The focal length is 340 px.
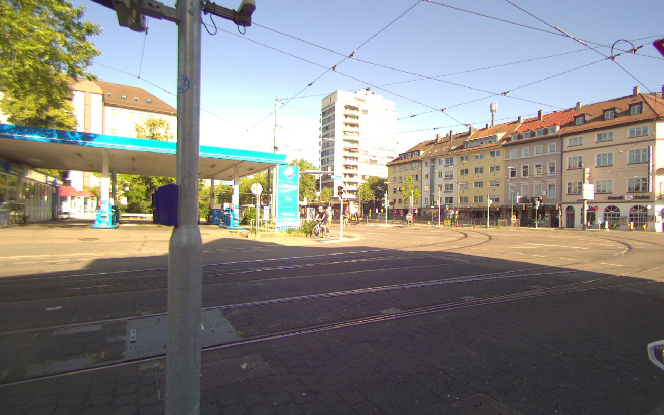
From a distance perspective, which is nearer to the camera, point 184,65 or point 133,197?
point 184,65

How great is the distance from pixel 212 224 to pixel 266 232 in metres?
10.3

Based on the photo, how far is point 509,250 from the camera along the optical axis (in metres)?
12.5

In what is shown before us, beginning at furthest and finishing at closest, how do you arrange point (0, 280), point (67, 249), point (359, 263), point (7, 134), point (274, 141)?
point (274, 141) → point (7, 134) → point (67, 249) → point (359, 263) → point (0, 280)

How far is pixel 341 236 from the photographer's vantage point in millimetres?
19194

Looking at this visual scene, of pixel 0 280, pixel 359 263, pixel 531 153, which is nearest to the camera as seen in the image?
pixel 0 280

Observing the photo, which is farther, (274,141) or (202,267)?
(274,141)

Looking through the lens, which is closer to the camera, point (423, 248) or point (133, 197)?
point (423, 248)

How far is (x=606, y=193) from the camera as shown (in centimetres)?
4937

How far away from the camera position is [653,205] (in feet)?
147

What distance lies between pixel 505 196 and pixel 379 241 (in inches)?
2198

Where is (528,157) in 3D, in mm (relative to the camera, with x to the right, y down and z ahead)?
(33728, -8760, 59325)

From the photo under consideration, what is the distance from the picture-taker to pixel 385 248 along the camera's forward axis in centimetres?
1261

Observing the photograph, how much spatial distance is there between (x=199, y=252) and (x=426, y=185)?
73833 mm

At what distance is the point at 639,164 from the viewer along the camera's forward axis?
4621 cm

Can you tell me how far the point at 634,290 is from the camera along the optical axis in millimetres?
6281

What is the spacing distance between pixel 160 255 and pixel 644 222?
5871 cm

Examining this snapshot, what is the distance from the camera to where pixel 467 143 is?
233ft

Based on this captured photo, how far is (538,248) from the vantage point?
1334 cm

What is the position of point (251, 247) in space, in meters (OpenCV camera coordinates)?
(-3.21, 1.38, 13.10)

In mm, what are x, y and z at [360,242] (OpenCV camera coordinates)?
(1164, 1404, 15060)

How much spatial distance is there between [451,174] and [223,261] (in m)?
71.0

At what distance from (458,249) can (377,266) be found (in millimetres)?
5449
